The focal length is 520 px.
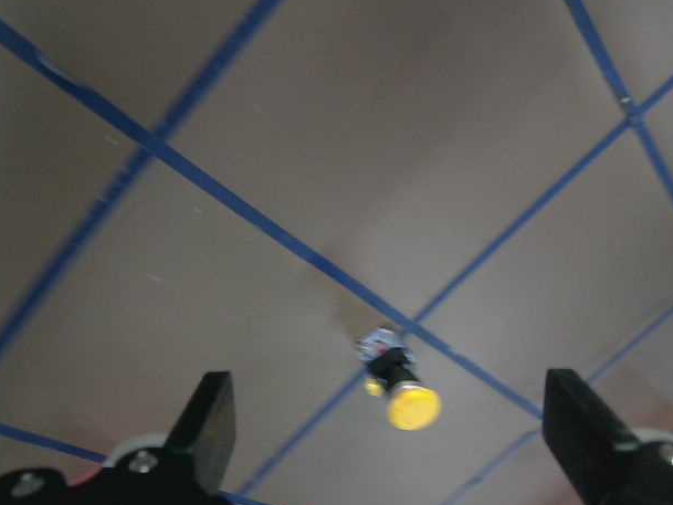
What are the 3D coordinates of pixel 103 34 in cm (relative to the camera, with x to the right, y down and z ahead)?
(-11.4, -10.7, 25.5)

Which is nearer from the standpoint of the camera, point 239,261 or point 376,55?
point 376,55

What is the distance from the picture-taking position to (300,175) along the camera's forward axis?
324 mm

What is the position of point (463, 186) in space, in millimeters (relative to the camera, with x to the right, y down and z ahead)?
(90, -47, 363)

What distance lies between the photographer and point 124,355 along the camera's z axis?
360mm

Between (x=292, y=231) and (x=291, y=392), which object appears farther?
(x=291, y=392)

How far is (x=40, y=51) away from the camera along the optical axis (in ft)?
0.829

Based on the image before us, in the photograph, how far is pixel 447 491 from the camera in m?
0.575

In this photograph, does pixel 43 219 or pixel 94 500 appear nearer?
pixel 94 500

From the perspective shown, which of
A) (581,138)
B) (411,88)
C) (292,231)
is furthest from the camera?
(581,138)

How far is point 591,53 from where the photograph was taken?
33.6 cm

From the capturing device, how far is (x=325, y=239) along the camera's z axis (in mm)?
354

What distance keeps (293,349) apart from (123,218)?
16.2cm

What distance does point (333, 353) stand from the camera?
0.414 m

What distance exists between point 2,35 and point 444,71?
0.233 metres

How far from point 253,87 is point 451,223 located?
17.3 centimetres

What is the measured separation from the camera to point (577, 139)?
36.9 cm

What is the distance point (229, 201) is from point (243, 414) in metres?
0.193

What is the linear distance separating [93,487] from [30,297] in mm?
261

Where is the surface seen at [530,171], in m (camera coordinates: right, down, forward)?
(0.142, -0.059, 0.373)

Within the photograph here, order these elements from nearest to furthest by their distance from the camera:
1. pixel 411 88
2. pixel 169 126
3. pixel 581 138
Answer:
pixel 169 126
pixel 411 88
pixel 581 138

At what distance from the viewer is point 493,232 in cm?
39.3

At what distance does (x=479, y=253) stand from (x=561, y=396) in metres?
0.279
